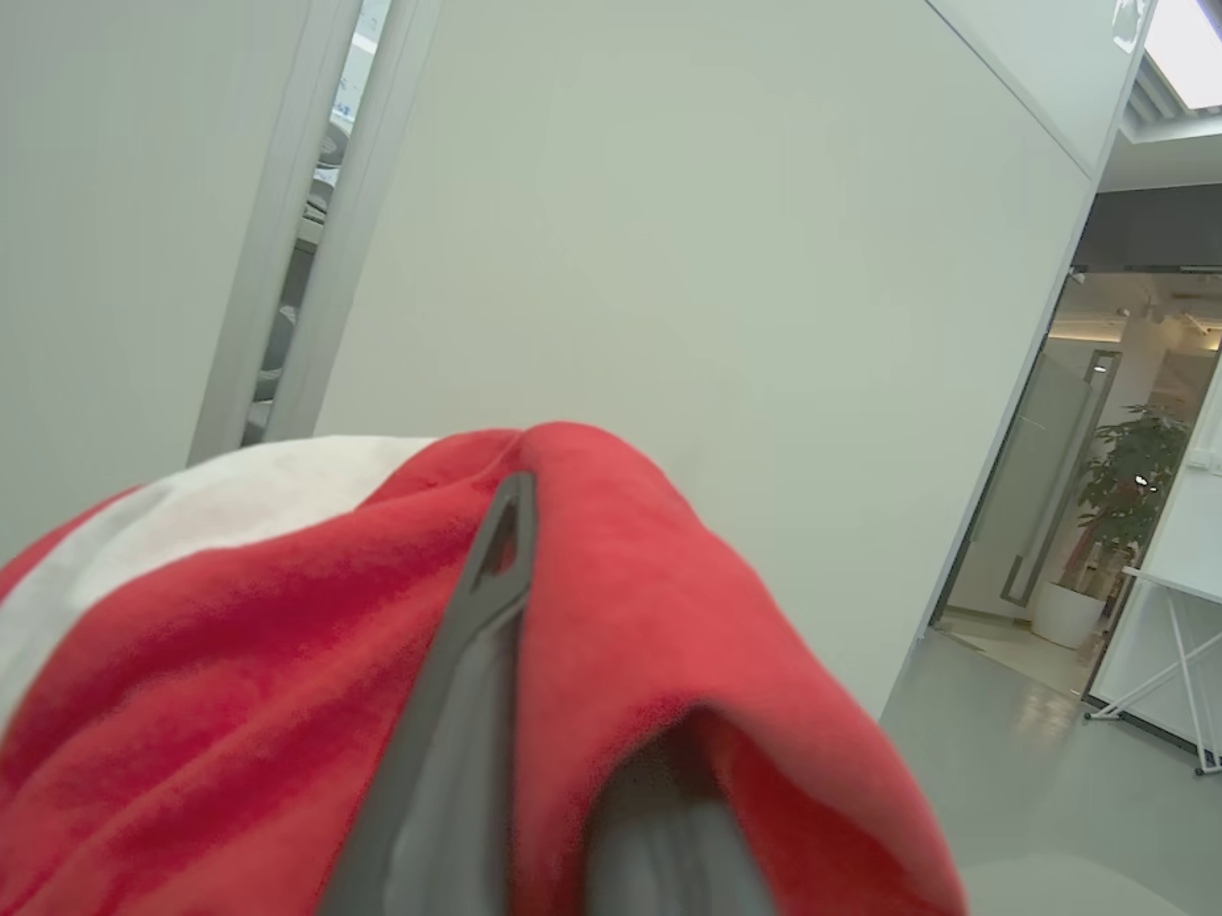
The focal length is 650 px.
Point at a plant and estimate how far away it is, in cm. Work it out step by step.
Pixel: (1129, 472)
Opposite edges: (1088, 593), (1150, 407)
Span in pixels = √((1150 - 1088)² + (593 - 407)²) = 196 px
Physical span ≈ 111.2 cm
Depth = focal length × physical span / span in pixels = 650 × 111.2 / 196 = 368.8 cm
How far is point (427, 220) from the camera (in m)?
0.497
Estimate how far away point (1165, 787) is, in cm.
204.1
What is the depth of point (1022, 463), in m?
3.585
